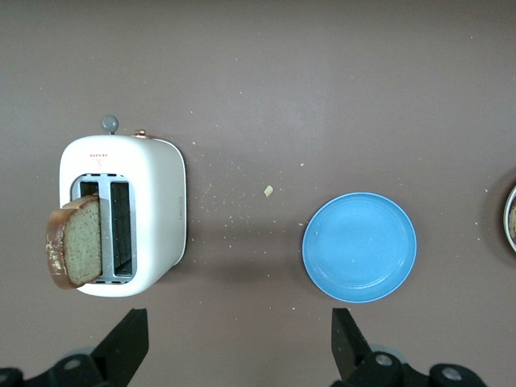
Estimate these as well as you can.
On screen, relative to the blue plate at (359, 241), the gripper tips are lower.
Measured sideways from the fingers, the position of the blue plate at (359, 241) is 0.186 m right.
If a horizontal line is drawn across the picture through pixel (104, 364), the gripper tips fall above it.
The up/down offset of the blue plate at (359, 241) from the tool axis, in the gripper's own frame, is 0.052 m down.
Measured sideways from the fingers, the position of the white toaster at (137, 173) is 0.149 m left.
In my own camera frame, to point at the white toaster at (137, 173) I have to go up.
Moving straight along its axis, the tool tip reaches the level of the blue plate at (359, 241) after 0.392 m.
